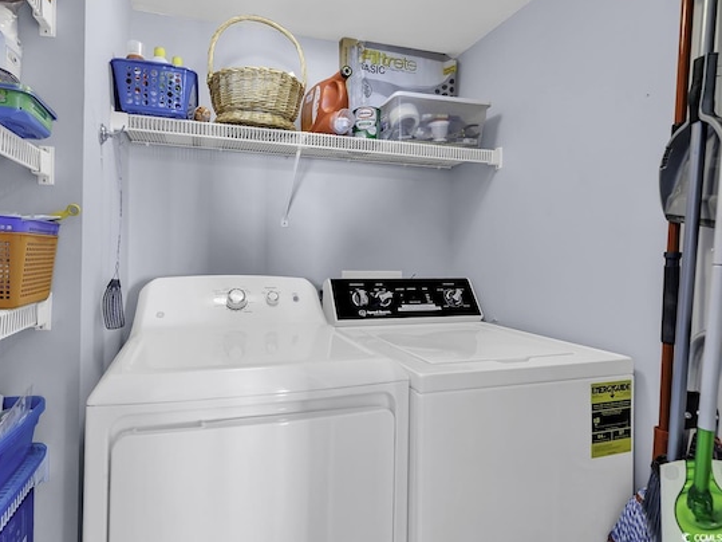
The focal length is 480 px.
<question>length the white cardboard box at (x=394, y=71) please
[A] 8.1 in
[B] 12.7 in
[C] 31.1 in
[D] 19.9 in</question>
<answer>D</answer>
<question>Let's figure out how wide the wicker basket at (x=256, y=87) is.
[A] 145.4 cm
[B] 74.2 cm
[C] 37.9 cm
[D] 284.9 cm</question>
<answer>C</answer>
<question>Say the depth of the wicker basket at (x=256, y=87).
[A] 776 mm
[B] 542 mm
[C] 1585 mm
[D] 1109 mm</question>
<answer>C</answer>
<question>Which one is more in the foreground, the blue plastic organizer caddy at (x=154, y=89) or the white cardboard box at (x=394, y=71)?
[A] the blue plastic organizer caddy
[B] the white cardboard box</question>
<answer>A</answer>
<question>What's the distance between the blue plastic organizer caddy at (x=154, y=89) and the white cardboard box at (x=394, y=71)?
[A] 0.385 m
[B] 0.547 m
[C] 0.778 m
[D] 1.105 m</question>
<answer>D</answer>
